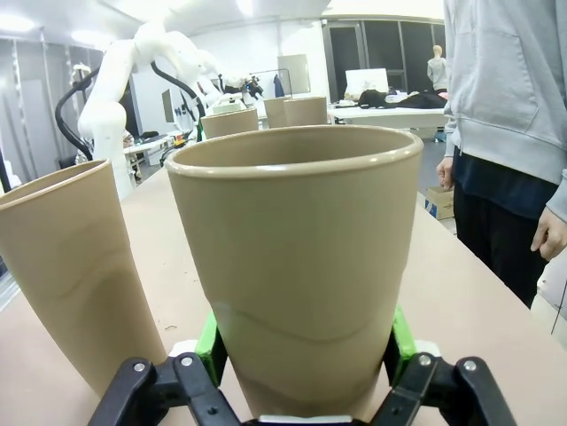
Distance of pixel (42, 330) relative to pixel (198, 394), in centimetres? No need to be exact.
About 33 centimetres.
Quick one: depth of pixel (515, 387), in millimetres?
About 157 millimetres.
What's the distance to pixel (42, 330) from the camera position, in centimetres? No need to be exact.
About 28 centimetres.
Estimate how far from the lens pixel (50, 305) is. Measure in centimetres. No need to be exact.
About 14 centimetres.
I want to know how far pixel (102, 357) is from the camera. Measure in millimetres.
About 161 millimetres.
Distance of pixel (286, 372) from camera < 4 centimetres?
No.
